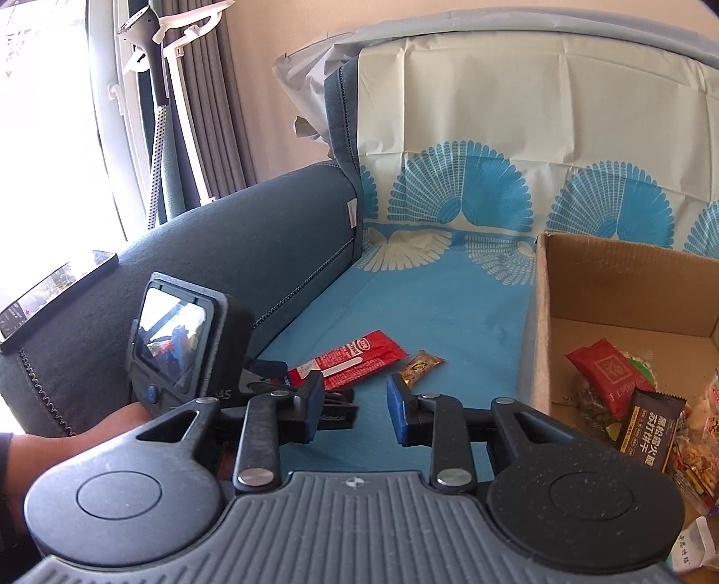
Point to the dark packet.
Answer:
[651, 429]

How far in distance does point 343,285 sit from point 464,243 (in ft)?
0.775

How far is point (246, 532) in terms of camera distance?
4.1cm

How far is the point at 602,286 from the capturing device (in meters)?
0.295

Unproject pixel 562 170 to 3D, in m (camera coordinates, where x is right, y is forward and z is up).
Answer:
(0.355, 0.465, 0.225)

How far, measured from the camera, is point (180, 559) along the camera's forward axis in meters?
0.033

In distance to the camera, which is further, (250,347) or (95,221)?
(95,221)

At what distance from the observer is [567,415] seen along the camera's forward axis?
232mm

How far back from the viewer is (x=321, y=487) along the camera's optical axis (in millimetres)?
54

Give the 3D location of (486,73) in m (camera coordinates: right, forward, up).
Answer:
(0.234, 0.466, 0.407)

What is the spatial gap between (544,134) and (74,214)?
1232 millimetres

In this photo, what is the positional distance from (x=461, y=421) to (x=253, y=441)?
0.167 ft

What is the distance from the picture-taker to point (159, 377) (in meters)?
0.176

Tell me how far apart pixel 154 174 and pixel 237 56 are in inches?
20.07

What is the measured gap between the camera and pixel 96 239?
2.728 ft

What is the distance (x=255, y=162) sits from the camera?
98.1cm

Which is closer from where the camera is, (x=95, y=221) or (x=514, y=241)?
(x=514, y=241)

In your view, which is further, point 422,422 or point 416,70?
point 416,70
